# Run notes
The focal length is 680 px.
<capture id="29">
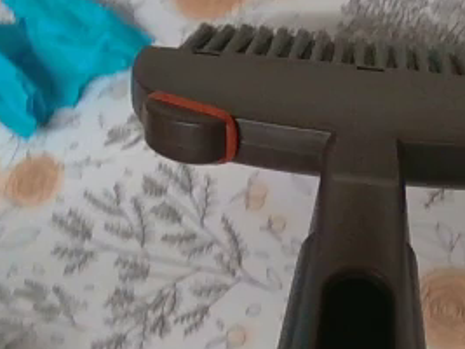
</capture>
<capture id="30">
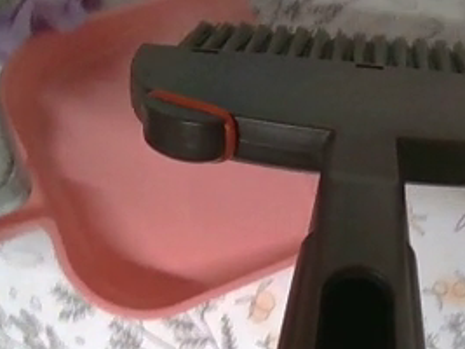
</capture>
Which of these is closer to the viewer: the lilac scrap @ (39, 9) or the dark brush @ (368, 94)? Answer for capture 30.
dark brush

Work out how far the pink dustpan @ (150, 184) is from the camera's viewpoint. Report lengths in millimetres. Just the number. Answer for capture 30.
323

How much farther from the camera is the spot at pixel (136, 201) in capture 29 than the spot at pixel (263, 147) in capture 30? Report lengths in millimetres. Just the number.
164

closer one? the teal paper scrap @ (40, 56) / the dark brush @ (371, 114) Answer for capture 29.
dark brush

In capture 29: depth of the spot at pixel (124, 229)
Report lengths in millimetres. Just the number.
343

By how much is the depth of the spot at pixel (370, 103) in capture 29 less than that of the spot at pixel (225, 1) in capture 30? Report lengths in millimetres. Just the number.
153

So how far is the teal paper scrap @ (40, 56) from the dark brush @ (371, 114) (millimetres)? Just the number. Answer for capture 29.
245

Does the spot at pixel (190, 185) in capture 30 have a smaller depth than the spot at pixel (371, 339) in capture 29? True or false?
false

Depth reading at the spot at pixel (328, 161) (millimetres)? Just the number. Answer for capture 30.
161

